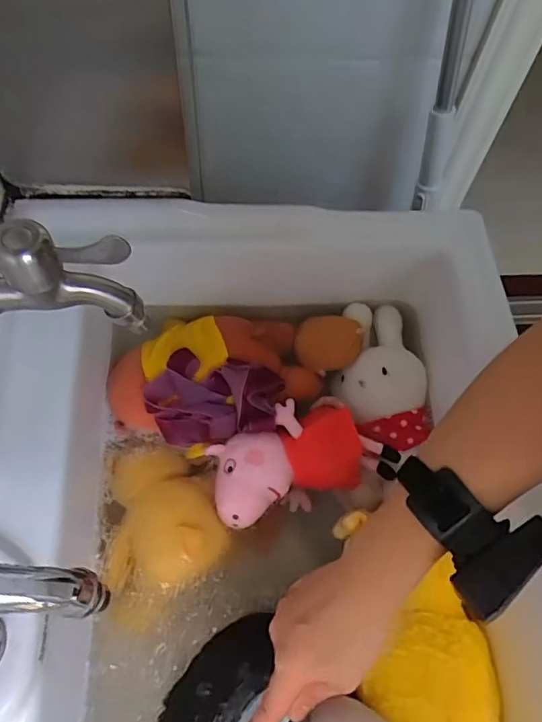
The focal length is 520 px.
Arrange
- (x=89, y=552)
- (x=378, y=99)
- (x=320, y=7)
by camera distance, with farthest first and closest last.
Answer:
1. (x=378, y=99)
2. (x=320, y=7)
3. (x=89, y=552)

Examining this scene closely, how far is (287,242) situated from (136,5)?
368 millimetres

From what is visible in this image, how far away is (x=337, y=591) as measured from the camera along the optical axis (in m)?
0.35

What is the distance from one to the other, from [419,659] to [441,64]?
67.9 centimetres

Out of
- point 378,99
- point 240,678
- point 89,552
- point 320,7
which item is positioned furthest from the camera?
point 378,99

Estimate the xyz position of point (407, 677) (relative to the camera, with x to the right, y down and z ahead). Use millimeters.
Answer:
(108, 249, 408)

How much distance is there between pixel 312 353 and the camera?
58.6 cm

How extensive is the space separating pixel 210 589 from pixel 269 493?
3.96 inches

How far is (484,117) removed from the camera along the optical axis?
79.4cm

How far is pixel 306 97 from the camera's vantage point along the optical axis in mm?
706

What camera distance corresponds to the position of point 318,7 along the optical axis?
52.6 cm

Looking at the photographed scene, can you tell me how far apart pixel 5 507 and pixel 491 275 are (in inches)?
21.19

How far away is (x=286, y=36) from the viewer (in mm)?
586

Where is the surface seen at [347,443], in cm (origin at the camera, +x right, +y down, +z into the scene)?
(7.7, 8.2, 51.8)

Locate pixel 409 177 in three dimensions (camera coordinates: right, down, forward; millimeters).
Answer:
(234, -311, 878)

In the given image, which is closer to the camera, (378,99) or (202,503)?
(202,503)

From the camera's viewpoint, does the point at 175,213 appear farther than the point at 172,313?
No

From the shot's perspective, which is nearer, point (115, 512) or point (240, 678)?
point (240, 678)

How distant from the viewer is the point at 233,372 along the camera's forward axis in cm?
52.0

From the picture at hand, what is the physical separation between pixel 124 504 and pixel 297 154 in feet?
1.96

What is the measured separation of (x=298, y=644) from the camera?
13.71 inches

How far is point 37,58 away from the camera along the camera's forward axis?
2.524ft

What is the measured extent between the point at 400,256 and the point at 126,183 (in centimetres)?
30.3
